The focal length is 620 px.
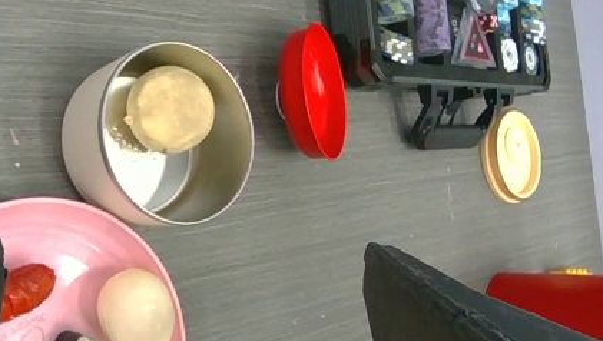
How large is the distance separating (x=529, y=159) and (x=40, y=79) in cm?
62.4

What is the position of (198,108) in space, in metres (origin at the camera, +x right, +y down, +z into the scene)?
(-0.070, -0.042, 0.411)

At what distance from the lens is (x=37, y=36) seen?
0.379 m

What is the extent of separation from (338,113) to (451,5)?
0.183m

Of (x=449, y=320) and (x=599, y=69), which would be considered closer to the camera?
(x=449, y=320)

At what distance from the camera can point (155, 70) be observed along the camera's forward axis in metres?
0.401

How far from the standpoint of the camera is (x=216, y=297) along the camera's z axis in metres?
0.465

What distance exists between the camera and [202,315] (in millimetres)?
454

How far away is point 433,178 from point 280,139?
0.732 ft

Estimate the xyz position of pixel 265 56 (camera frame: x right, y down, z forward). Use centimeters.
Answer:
(-3.2, -9.6, 52.6)

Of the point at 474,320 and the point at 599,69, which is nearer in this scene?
the point at 474,320

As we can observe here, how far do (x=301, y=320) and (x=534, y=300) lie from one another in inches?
11.85

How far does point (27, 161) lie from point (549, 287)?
1.834 ft

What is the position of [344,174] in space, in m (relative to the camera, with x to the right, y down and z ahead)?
(0.037, 0.003, 0.584)

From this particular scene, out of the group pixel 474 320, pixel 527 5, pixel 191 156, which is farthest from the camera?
pixel 527 5

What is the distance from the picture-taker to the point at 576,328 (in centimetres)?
66.4

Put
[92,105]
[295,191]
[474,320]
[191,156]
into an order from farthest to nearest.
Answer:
1. [295,191]
2. [191,156]
3. [92,105]
4. [474,320]

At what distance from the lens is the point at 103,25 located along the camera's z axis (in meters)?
0.417

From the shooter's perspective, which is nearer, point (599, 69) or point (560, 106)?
point (560, 106)

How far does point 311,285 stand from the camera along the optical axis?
0.539 m

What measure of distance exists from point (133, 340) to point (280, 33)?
11.60 inches

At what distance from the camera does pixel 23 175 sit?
1.195ft

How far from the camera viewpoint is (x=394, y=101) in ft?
2.134
